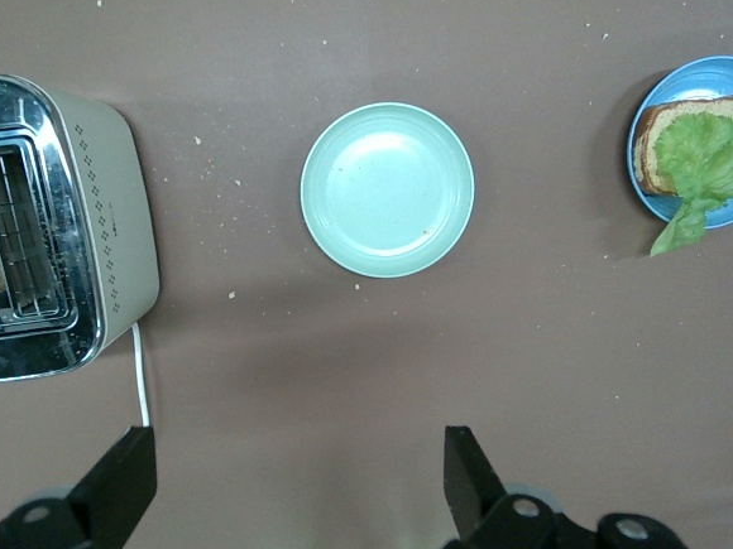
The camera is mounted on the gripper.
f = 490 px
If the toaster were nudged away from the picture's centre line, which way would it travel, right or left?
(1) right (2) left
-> 2
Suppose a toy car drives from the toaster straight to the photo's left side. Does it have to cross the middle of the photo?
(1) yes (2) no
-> 2
